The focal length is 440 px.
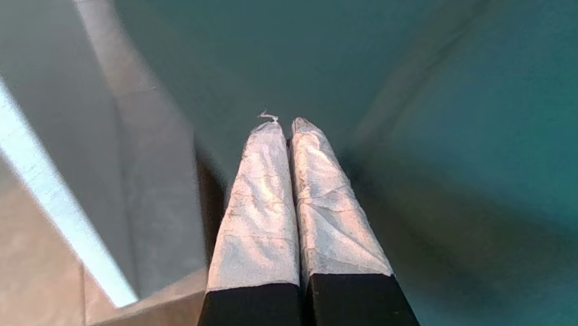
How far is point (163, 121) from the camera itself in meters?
1.105

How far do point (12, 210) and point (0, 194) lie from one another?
6.5cm

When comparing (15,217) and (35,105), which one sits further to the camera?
(15,217)

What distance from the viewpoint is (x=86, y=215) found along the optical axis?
59.0cm

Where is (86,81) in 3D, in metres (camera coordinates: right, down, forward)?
(-0.402, -0.162, 0.843)

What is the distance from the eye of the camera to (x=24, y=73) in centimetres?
47.4

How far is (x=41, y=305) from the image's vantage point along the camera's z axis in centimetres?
78.0

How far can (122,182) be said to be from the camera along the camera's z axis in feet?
3.146

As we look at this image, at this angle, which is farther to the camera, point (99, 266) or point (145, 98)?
point (145, 98)

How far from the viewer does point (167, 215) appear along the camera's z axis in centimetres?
91.2

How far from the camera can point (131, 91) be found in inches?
46.67

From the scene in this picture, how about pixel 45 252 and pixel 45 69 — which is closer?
pixel 45 69

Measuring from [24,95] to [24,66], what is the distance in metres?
0.050

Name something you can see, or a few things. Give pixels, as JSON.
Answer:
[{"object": "teal backrest", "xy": [489, 112]}]

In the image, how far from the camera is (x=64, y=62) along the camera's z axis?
2.277 ft

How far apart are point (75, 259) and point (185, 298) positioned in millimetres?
247

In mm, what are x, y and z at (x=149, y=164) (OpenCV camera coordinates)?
(-327, 3, 1007)

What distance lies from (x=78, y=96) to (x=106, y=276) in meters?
0.310
